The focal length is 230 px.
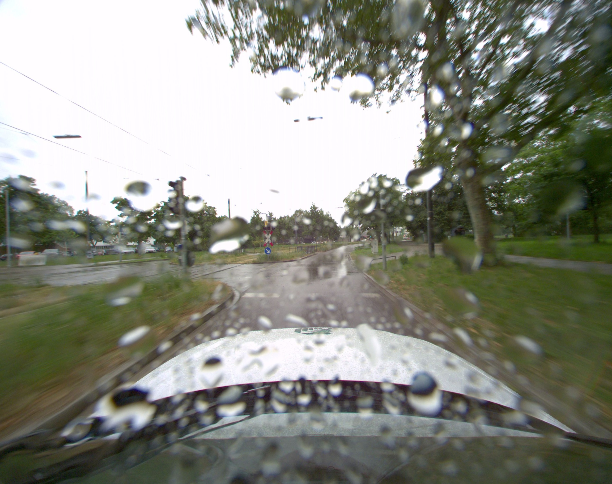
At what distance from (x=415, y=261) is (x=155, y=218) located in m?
39.8

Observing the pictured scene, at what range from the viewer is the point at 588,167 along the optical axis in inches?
517

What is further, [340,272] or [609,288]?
[340,272]

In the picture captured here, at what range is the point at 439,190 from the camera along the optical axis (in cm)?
3100

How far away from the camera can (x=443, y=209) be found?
100 feet

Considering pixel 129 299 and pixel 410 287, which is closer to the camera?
pixel 129 299

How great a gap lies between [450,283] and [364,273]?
14.9 ft

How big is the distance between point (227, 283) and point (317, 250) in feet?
84.8

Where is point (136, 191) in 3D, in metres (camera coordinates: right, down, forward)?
(-23.35, -6.56, 30.71)

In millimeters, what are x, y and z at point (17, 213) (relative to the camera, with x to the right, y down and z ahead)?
(-29852, -2754, 23336)

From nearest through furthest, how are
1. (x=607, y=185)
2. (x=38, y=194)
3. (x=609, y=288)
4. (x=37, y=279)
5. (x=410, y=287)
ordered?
(x=609, y=288), (x=410, y=287), (x=37, y=279), (x=607, y=185), (x=38, y=194)

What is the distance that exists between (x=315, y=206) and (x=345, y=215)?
2313 cm

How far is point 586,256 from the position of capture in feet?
28.3

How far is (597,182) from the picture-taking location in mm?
13610

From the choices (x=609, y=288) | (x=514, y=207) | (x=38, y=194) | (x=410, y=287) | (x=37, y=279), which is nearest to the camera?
(x=609, y=288)

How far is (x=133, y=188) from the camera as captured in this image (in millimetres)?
30512

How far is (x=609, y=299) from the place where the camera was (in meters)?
4.02

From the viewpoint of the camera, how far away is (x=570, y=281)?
522 centimetres

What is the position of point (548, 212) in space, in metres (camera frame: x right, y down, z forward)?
(15.80, -1.82, 15.18)

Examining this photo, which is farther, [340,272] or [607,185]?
[607,185]

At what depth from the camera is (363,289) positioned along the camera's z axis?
7.14 meters

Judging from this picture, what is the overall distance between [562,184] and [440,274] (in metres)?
13.3

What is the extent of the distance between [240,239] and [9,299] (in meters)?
52.0
